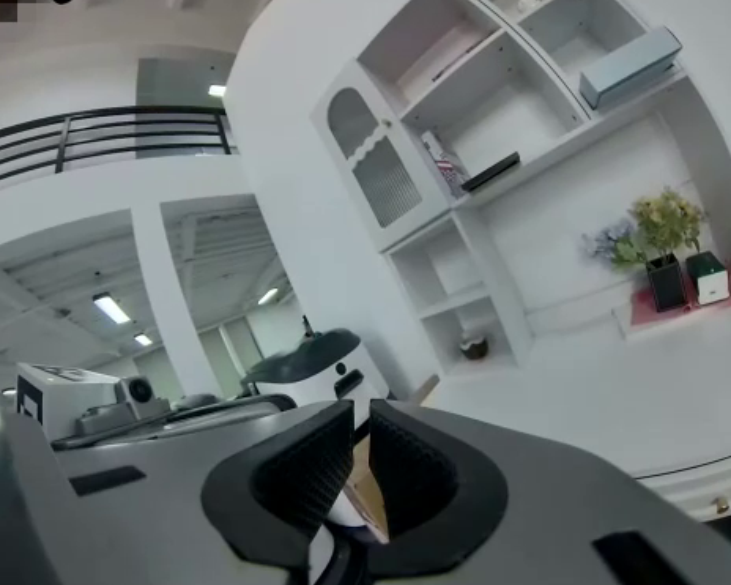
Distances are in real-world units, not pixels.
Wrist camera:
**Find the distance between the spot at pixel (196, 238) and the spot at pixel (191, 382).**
1.67 m

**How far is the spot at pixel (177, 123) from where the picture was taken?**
1.70 m

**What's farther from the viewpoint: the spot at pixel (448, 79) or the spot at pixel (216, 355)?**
the spot at pixel (216, 355)

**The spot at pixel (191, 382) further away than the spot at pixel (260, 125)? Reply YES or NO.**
NO

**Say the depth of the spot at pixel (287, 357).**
0.98 m

